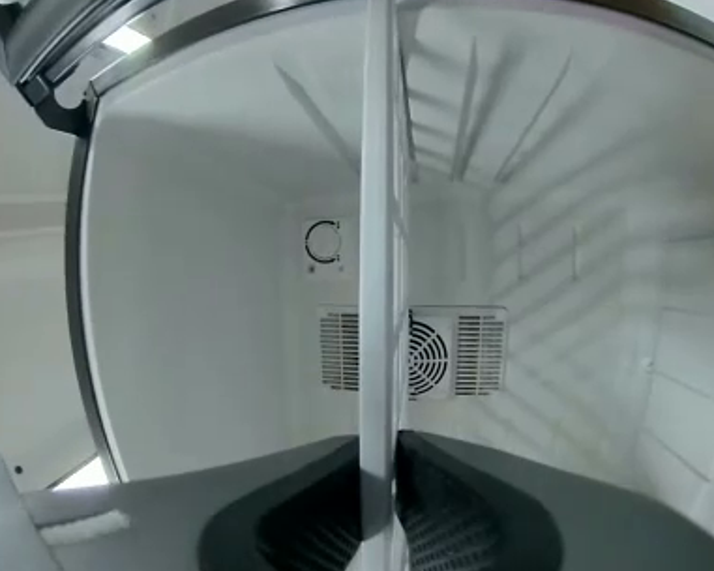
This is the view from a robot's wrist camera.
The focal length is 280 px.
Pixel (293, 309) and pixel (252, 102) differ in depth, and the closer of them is pixel (252, 102).
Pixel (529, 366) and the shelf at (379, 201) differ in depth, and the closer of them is the shelf at (379, 201).
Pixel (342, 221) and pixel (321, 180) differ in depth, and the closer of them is pixel (321, 180).
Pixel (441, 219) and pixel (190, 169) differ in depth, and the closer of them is pixel (190, 169).
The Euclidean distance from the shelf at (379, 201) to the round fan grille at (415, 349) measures 22 centimetres.
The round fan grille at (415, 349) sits 28 centimetres from the camera.
